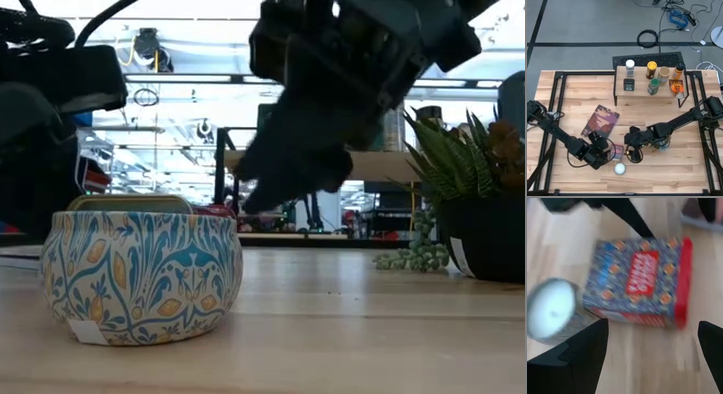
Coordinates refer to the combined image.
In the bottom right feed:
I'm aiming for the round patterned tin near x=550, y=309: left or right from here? Left
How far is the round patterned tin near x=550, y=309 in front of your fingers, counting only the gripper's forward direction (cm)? 5.1 centimeters
